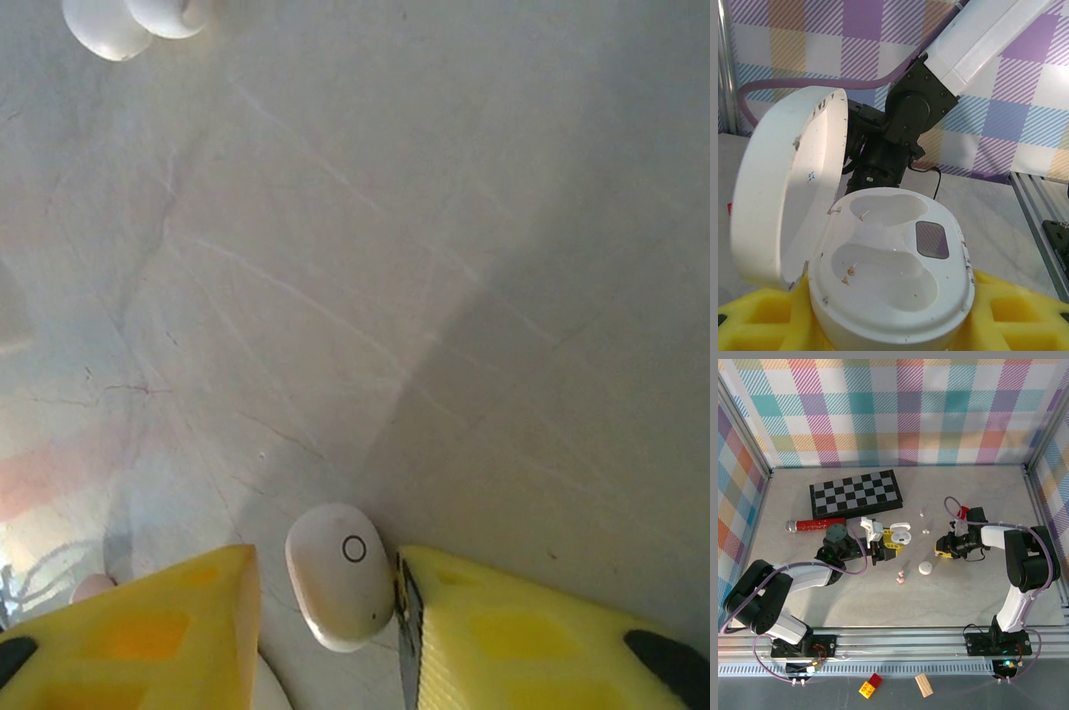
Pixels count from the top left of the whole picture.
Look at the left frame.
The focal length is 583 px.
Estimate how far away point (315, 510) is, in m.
0.099
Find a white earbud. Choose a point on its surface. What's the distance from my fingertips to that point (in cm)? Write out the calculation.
Where the fingertips would meet: at (326, 576), depth ≈ 9.3 cm
White earbud: at (342, 577), depth ≈ 8.9 cm
Ahead = object depth - fingertip depth = 8.9 - 9.3 = -0.4 cm
Right of the fingertips ≈ 0.2 cm
Down from the fingertips ≈ -0.1 cm
Total distance = sqrt(ahead^2 + right^2 + down^2) = sqrt((-0.4)^2 + 0.2^2 + (-0.1)^2) = 0.5 cm
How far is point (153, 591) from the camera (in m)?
0.074
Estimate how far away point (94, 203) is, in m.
0.136
